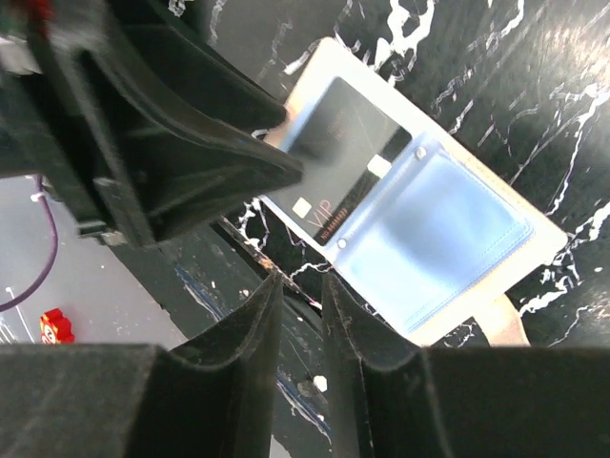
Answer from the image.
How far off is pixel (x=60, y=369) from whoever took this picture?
Approx. 3.2 cm.
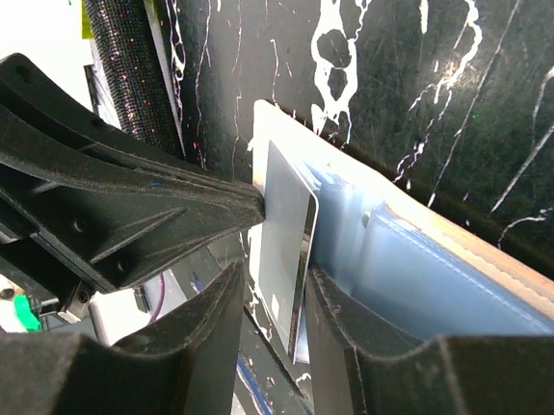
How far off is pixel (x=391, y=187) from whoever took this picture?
Approx. 11.2 cm.
